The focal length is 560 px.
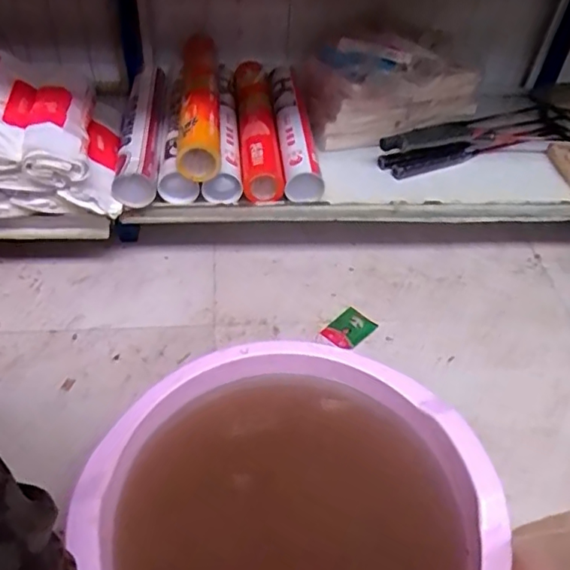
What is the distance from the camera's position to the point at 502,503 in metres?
0.537

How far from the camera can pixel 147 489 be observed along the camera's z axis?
73.3 centimetres

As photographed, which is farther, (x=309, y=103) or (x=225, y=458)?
(x=309, y=103)

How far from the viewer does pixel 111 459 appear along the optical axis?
0.516m

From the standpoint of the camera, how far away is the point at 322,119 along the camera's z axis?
3.210 feet

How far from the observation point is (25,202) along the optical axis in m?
0.806

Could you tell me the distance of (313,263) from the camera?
3.144 ft

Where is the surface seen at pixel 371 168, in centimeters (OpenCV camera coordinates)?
(15.5, -21.0, 100.6)

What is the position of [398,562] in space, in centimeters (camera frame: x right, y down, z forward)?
(12.2, 29.8, 59.7)

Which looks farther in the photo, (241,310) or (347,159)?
(347,159)

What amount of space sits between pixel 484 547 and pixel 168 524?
38.7cm

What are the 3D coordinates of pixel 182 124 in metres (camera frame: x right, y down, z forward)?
(-0.152, -0.237, 0.824)

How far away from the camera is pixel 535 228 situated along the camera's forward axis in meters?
1.147

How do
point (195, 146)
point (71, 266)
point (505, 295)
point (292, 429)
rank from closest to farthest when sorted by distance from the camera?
point (292, 429) → point (195, 146) → point (71, 266) → point (505, 295)

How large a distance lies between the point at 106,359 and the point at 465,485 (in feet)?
1.657

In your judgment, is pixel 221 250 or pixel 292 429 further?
pixel 221 250

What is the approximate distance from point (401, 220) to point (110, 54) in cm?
60.3

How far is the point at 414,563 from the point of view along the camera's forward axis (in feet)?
1.926

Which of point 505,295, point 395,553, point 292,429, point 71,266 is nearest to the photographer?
point 395,553

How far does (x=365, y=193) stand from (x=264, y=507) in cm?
60.0

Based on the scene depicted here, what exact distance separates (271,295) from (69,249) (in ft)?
1.158

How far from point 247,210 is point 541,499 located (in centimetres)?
59.1

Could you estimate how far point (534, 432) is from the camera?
79.6 cm
